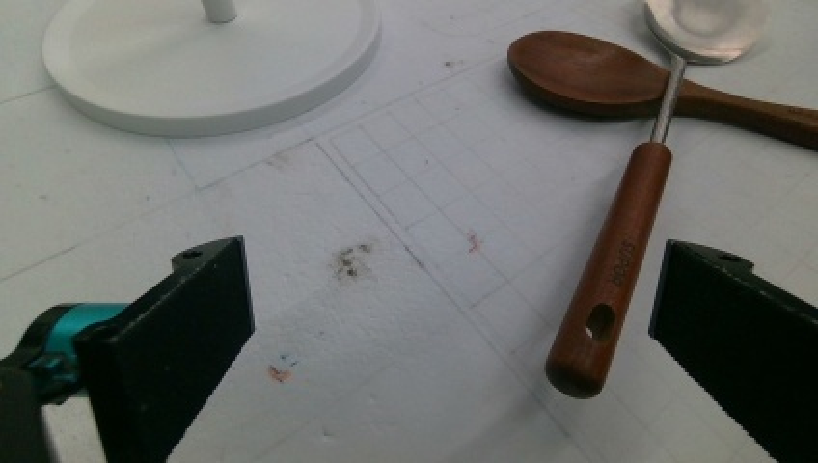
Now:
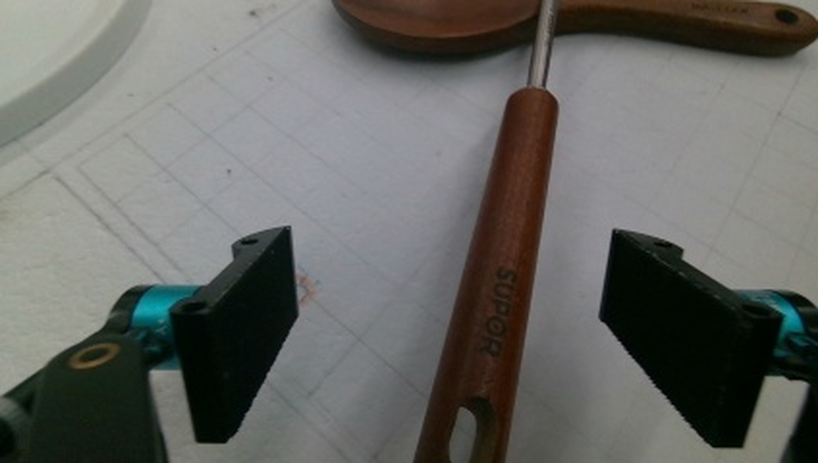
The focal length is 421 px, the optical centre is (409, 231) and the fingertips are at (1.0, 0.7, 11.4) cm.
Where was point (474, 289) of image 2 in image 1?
[606, 249]
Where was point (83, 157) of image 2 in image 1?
[333, 134]
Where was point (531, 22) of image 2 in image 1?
[655, 102]
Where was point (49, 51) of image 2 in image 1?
[321, 67]
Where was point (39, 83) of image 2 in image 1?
[315, 86]
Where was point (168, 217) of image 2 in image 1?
[386, 181]
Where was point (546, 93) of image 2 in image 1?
[665, 148]
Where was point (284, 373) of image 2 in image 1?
[455, 289]
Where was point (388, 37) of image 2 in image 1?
[546, 95]
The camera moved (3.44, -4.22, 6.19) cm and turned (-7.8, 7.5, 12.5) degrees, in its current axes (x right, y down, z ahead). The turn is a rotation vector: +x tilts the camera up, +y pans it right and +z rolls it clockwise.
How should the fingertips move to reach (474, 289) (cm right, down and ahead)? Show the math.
Match in image 1: (606, 249)
Lens distortion: small
Corrected for the turn = (606, 249) rotated by (7.8, -7.5, -12.5) degrees = (537, 157)
Disparity in y = 157 - 289 = -132 px
Pixels from centre = 157 - 231 = -74 px
Depth = (focal length * move down - pixels from centre * move ahead) / disparity = (421 * (-4.22) - (-74) * 6.19) / (-132) = (-1776.62 - (-458.06)) / (-132) = -1318.56 / (-132) = 10.0 cm
Right of the camera = (x - centre x) * depth / focal length = (474 - 409) * 10.0 / 421 = 1.5 cm
Down from the camera = (y - centre y) * depth / focal length = (289 - 231) * 10.0 / 421 = 1.4 cm
From the fingertips = (right, down, depth) - fingertips = (1.5, 1.4, 10.0) - (1.0, 0.7, 11.4) = (0.5, 0.7, -1.4) cm
Would closing now pinch that exact spot? yes
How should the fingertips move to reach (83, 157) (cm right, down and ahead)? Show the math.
Match in image 1: (333, 134)
Lens distortion: small
Corrected for the turn = (333, 134) rotated by (7.8, -7.5, -12.5) degrees = (243, 94)
Disparity in x = 243 - 83 = 160 px
Pixels from centre = 243 - 409 = -166 px
Depth = (focal length * move right - pixels from centre * move ahead) / disparity = (421 * 3.44 - (-166) * 6.19) / 160 = (1448.24 - (-1027.54)) / 160 = 2475.78 / 160 = 15.5 cm
Right of the camera ≈ -12.2 cm
Down from the camera ≈ -2.8 cm
From the fingertips = (right, down, depth) - fingertips = (-12.2, -2.8, 15.5) - (1.0, 0.7, 11.4) = (-13.2, -3.5, 4.1) cm
Would closing now pinch that exact spot? no
